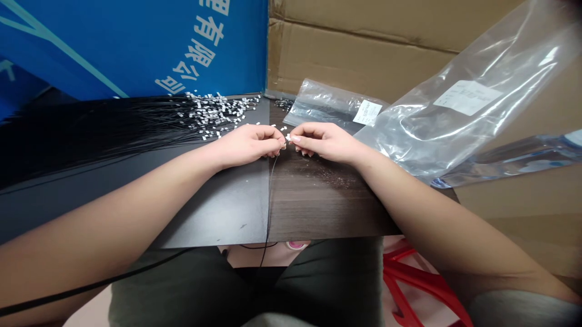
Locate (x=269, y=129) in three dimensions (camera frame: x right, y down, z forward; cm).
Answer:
(-2.7, -7.5, 23.4)

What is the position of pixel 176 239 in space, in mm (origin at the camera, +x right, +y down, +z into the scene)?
(-151, 138, 200)

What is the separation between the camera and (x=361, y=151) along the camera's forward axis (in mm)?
218

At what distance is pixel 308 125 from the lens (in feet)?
0.780

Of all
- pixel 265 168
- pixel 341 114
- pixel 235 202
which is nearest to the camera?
pixel 235 202

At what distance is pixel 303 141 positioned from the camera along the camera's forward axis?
0.243 metres

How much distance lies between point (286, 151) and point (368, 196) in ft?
0.643

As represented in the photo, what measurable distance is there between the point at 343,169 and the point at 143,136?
0.422 meters

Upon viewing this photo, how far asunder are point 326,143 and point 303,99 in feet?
0.695

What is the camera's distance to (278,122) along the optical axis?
358mm

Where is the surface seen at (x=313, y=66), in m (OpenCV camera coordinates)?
(0.061, -0.278, 0.309)

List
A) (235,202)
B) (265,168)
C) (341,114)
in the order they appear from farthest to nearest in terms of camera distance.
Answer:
(341,114)
(265,168)
(235,202)

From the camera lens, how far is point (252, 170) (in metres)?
0.271

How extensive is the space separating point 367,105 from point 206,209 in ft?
1.445

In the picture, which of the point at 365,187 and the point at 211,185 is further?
the point at 365,187

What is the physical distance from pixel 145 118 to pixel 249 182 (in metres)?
0.276

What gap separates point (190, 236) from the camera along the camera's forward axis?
0.203 meters

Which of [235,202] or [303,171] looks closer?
[235,202]

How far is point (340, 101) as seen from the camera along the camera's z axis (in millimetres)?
342

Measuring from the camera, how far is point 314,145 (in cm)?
22.5

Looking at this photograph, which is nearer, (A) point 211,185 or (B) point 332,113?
(A) point 211,185

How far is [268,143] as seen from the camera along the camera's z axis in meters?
0.213

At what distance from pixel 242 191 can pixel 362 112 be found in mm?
355
